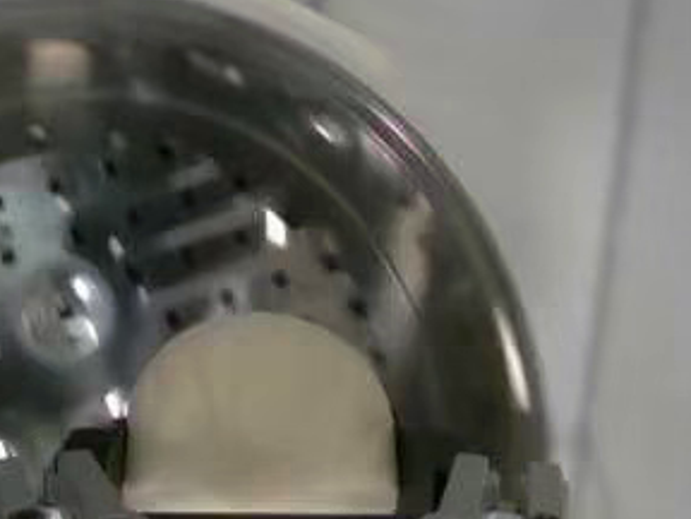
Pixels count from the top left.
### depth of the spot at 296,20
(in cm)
31.3 cm

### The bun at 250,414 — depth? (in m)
0.214 m

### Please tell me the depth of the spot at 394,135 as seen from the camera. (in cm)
28.7 cm

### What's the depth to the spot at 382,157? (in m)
0.293 m

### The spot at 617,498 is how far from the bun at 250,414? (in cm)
35.9 cm

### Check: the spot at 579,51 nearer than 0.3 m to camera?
No

